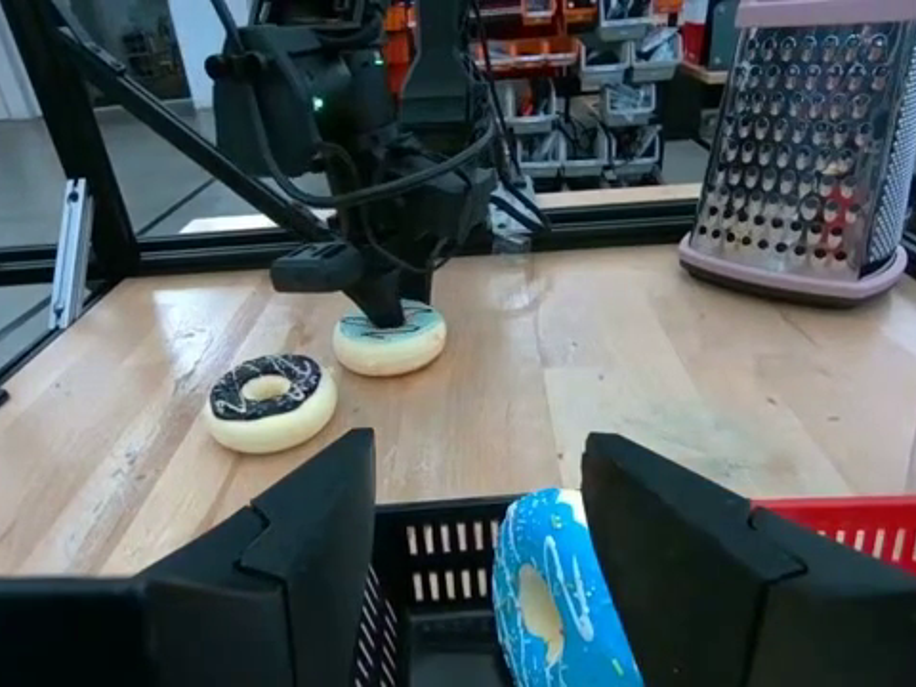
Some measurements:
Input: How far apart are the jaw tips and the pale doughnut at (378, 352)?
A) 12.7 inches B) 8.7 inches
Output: A
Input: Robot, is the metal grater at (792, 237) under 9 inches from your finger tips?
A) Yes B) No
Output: B
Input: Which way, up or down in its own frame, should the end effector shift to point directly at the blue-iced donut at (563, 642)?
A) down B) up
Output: A
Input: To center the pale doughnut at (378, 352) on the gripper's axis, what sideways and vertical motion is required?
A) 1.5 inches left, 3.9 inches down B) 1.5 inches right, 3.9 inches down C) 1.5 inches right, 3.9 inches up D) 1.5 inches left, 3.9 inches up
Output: A
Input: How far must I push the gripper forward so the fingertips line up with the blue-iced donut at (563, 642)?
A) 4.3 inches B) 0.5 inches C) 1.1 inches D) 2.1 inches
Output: D
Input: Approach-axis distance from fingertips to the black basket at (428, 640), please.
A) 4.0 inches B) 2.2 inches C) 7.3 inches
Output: A
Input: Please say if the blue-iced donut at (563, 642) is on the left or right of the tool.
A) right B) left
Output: A
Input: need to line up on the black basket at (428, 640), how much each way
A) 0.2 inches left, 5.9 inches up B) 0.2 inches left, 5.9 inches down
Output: B
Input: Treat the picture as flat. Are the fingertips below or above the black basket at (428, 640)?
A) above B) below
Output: A
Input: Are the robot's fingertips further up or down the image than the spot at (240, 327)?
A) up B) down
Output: B
